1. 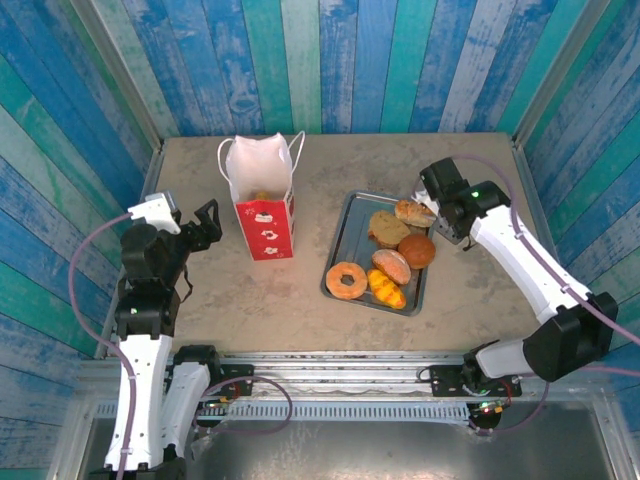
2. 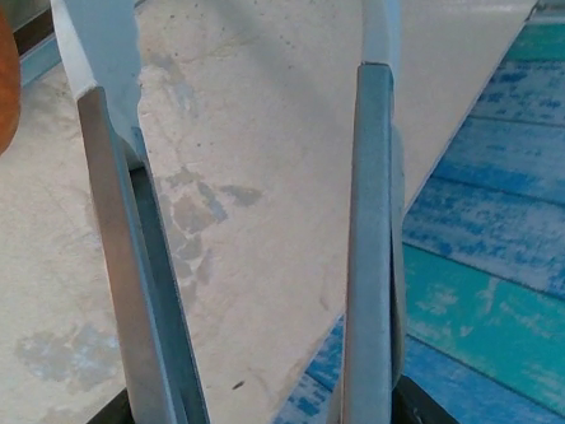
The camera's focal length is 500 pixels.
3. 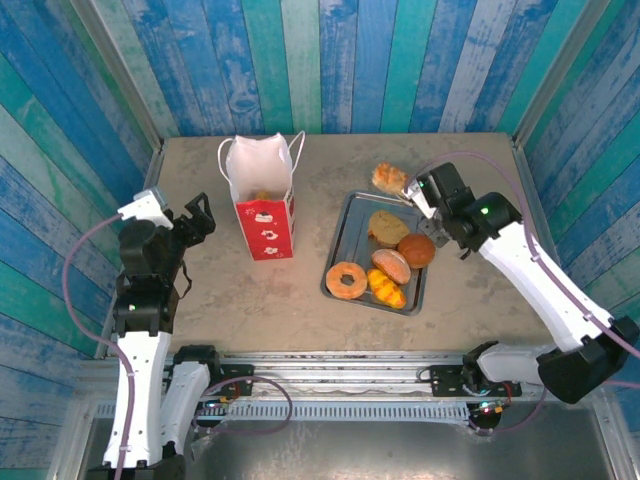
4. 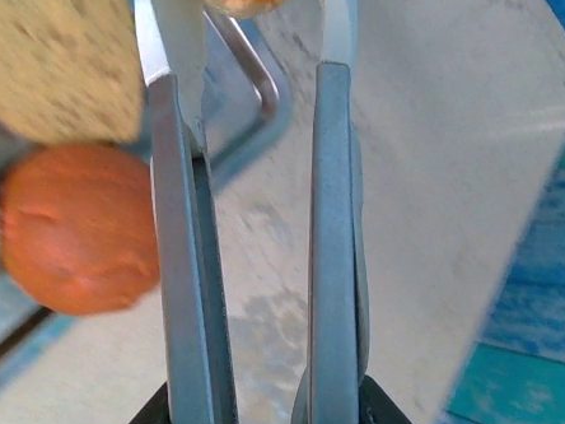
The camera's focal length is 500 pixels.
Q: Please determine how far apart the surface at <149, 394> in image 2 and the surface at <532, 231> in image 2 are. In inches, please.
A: 17.0
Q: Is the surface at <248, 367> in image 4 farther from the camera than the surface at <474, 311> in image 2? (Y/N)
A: N
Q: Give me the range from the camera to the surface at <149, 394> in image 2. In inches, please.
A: 3.0
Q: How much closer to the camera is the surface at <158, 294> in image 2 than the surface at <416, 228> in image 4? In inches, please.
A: 13.6
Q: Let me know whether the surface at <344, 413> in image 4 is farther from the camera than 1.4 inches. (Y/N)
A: Y
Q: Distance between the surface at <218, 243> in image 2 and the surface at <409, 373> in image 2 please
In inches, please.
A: 8.6
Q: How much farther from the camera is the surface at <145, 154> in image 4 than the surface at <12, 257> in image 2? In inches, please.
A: 2.5
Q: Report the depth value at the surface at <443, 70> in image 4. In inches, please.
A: 17.7
